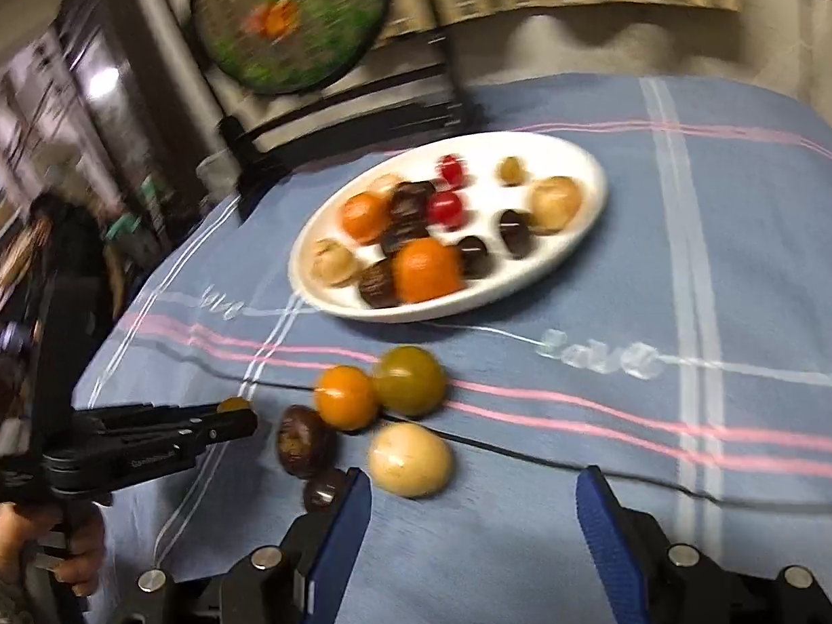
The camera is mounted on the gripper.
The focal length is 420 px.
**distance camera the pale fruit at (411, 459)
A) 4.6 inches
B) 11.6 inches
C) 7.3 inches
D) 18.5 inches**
C

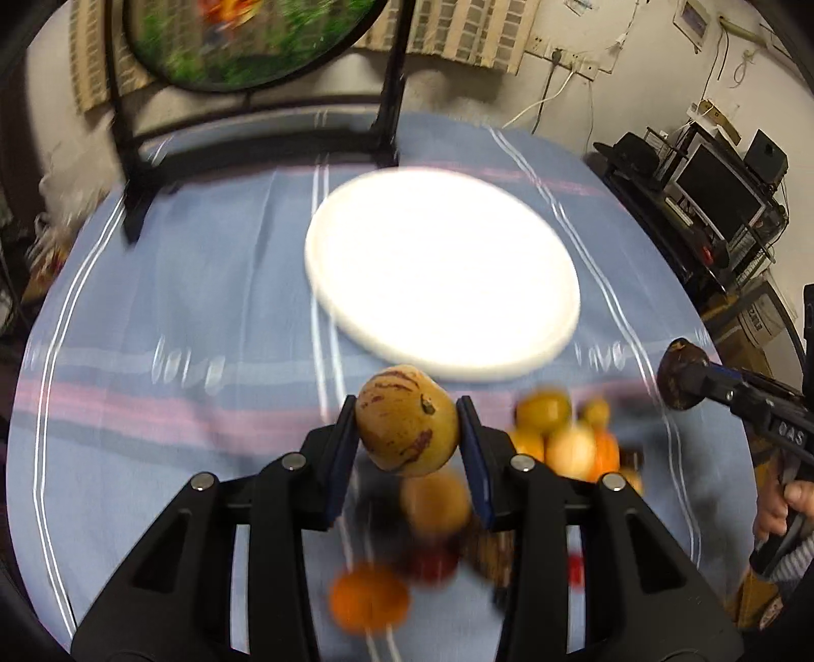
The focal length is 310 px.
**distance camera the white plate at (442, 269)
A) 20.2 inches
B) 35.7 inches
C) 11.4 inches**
C

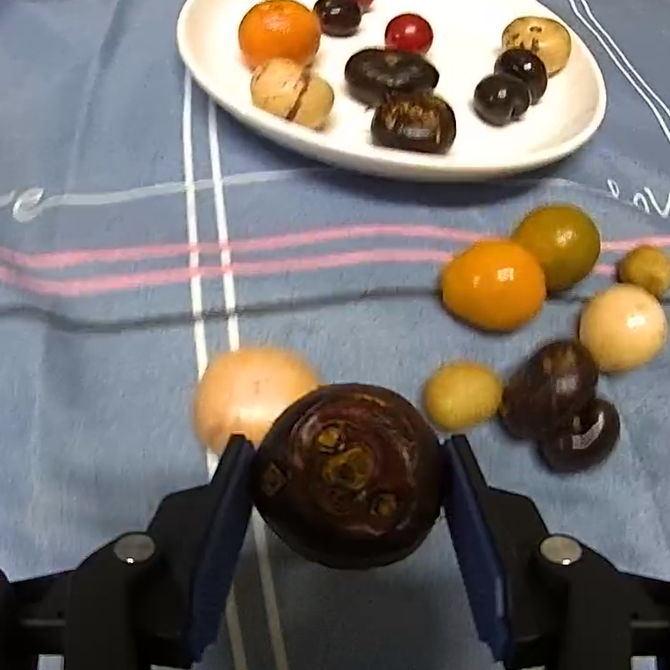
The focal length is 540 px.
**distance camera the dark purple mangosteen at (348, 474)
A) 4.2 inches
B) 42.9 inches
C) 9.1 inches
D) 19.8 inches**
A

